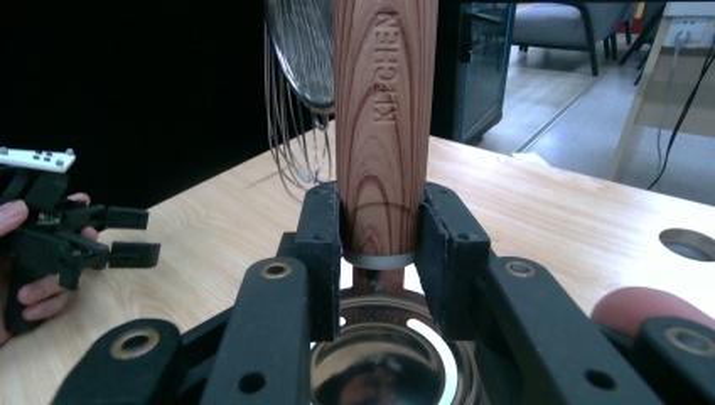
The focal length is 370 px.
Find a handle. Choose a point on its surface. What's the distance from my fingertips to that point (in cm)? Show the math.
Where the fingertips would meet: pixel (385, 230), depth ≈ 11.2 cm
Handle: pixel (385, 127), depth ≈ 9.0 cm
Ahead = object depth − fingertip depth = 9.0 − 11.2 = -2.2 cm
Right of the fingertips ≈ -0.2 cm
Down from the fingertips ≈ -2.7 cm
Total distance = √(ahead² + right² + down²) = √((-2.2)² + (-0.2)² + (-2.7)²) = 3.5 cm
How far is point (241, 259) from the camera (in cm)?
39.3
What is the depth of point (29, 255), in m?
0.293
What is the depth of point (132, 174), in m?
1.042
